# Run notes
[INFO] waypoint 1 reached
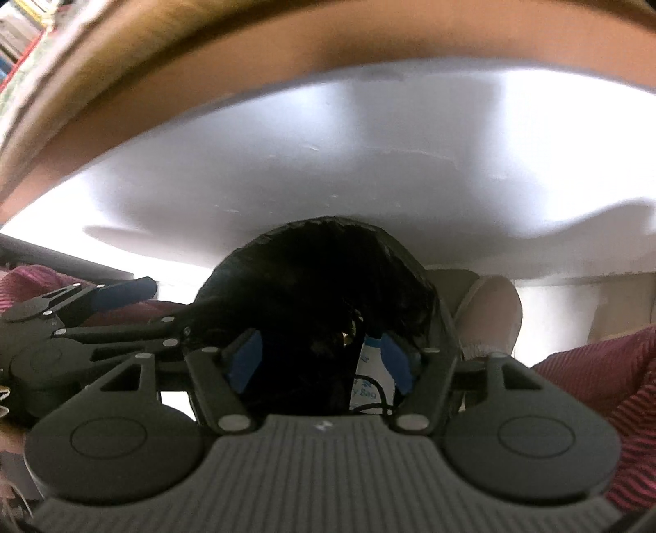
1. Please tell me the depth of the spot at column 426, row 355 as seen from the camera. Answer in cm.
8.9
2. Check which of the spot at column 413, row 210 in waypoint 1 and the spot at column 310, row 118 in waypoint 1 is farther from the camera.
spot at column 413, row 210 in waypoint 1
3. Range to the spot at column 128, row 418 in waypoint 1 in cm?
4.9
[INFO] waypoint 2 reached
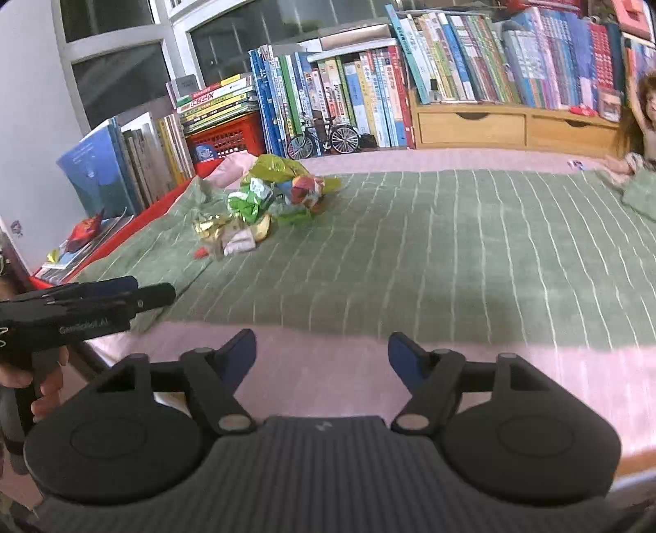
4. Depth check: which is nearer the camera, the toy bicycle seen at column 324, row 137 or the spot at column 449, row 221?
spot at column 449, row 221
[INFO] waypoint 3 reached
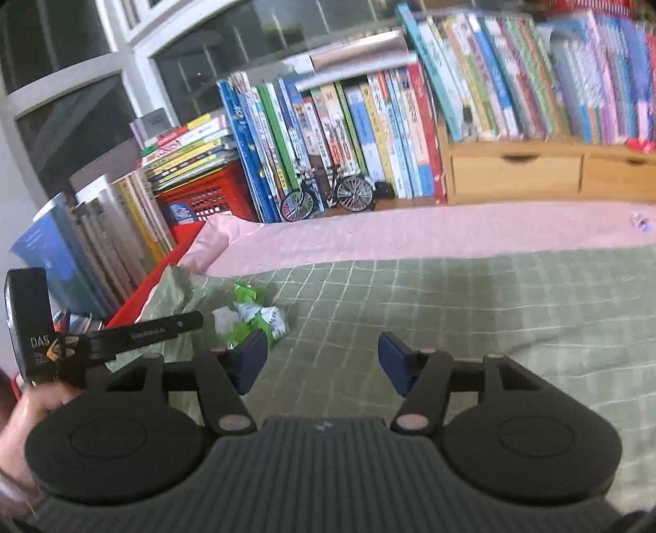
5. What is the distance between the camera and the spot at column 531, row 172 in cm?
38.6
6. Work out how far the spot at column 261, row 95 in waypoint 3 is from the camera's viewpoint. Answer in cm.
45.9
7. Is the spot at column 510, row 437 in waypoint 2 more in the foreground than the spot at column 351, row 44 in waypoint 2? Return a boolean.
True
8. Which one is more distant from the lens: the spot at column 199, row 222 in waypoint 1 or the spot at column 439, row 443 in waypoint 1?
spot at column 199, row 222 in waypoint 1
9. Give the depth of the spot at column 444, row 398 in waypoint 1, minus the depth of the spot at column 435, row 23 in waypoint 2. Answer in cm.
-40.4
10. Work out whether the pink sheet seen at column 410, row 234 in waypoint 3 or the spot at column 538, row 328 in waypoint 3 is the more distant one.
pink sheet seen at column 410, row 234 in waypoint 3
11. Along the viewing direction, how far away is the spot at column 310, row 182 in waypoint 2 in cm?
37.3
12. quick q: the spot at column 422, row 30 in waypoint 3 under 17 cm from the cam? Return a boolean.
False
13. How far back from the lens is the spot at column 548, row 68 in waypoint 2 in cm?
39.6
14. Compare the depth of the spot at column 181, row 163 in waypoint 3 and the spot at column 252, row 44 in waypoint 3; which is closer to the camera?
spot at column 181, row 163 in waypoint 3
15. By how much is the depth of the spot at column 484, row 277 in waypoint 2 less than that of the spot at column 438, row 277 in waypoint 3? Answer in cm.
8.2
